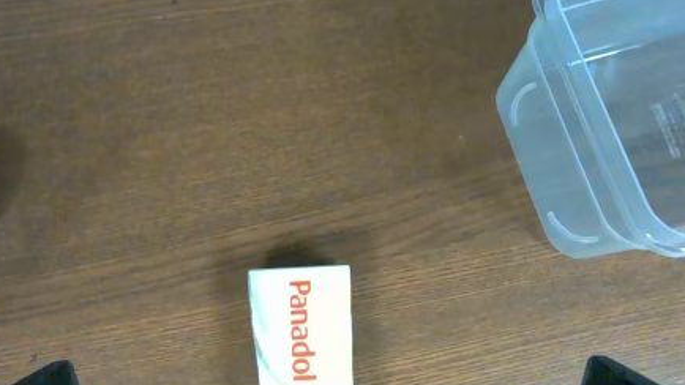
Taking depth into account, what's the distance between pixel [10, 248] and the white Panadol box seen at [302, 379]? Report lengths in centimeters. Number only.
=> 18.0
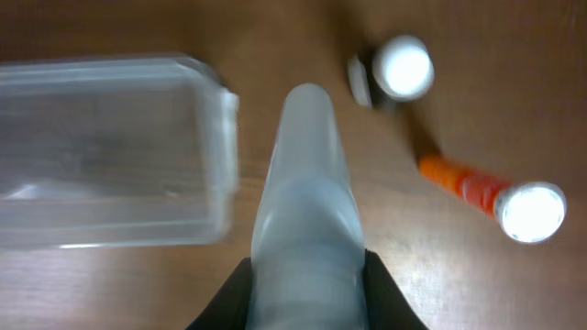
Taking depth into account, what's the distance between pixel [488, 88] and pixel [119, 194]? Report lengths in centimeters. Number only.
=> 39.2
